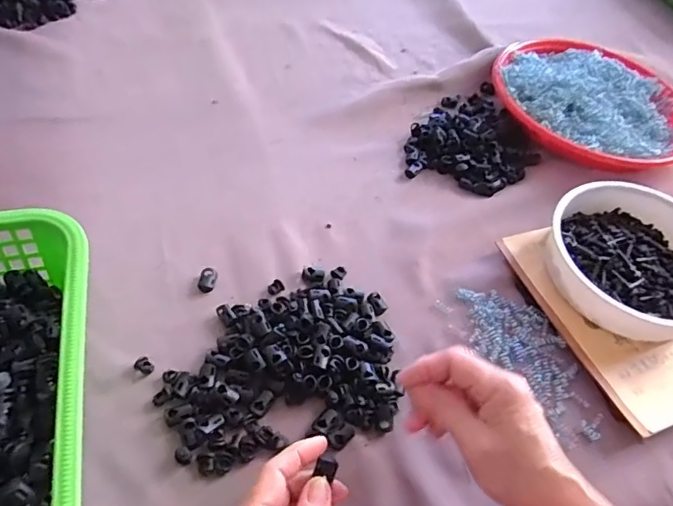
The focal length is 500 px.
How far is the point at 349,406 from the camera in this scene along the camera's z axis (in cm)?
37.9

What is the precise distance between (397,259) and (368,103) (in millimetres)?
238

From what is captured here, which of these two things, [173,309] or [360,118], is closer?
[173,309]

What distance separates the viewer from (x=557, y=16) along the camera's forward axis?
929 millimetres

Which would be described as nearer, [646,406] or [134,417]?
[134,417]

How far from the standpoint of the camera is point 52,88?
0.573m

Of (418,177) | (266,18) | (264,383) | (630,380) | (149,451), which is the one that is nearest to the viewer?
(149,451)

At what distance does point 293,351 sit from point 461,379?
138 millimetres

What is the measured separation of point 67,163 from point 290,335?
0.313 metres

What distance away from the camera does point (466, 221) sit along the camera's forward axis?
527 mm

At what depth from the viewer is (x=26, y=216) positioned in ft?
1.185

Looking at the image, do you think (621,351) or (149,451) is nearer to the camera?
(149,451)

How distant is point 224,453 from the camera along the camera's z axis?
1.152 feet

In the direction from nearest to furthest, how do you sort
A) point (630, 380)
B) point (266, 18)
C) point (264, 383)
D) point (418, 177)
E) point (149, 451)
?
point (149, 451) < point (264, 383) < point (630, 380) < point (418, 177) < point (266, 18)

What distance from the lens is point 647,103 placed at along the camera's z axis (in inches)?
25.32

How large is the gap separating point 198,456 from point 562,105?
0.547m

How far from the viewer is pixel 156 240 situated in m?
0.466

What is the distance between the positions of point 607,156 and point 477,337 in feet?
0.900

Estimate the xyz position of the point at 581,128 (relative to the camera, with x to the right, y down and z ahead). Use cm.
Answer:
(28.7, -14.7, 58.5)

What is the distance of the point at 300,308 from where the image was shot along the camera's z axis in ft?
1.385

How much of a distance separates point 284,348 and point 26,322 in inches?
7.08

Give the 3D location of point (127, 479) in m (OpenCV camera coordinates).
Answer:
(-0.141, 0.153, 0.336)

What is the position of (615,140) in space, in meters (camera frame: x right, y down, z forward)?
(0.320, -0.129, 0.571)
